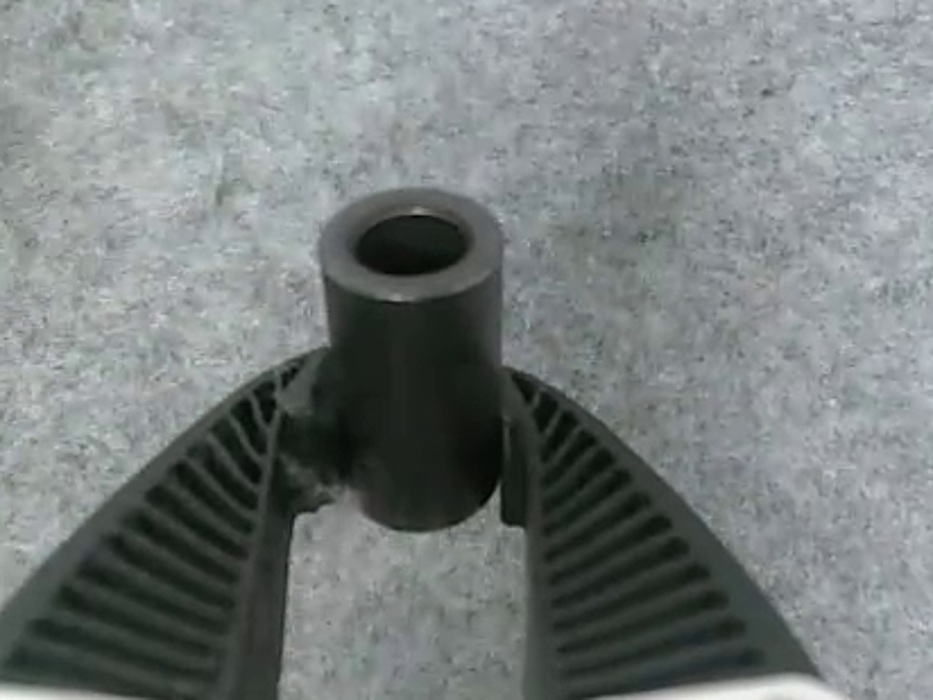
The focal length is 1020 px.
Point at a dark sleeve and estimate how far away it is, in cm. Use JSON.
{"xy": [413, 331], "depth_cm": 10.9}
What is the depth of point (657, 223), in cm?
26.4
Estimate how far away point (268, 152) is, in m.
0.273
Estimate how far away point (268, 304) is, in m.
0.256
